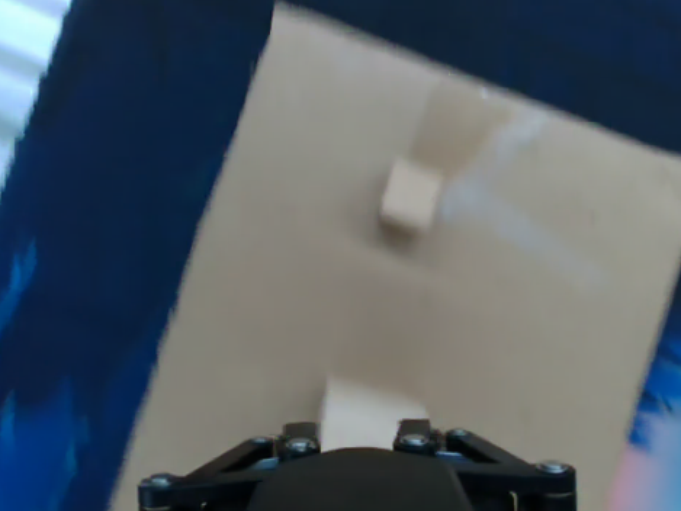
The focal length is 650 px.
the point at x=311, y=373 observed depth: 41 centimeters
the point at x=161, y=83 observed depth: 42 centimeters
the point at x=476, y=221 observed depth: 41 centimeters
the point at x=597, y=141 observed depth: 42 centimeters
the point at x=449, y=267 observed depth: 41 centimeters
